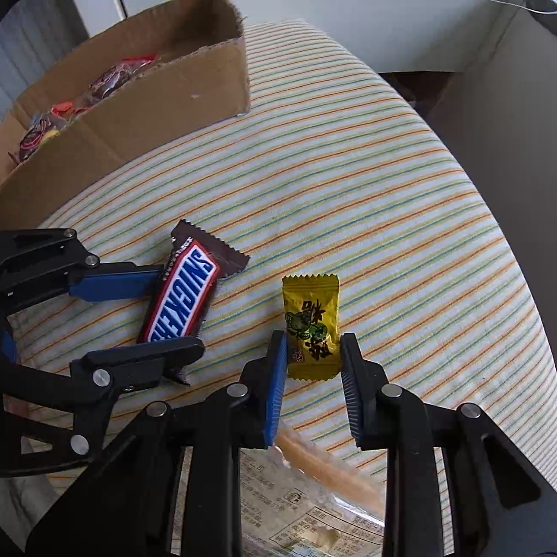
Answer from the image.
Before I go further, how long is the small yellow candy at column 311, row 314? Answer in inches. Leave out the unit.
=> 2.0
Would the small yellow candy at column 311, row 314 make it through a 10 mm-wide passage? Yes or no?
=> no
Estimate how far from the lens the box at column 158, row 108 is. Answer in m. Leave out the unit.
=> 0.114
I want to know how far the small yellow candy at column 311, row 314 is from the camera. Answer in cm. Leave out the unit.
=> 11.8
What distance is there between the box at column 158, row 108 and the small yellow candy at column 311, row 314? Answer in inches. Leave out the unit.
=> 5.7
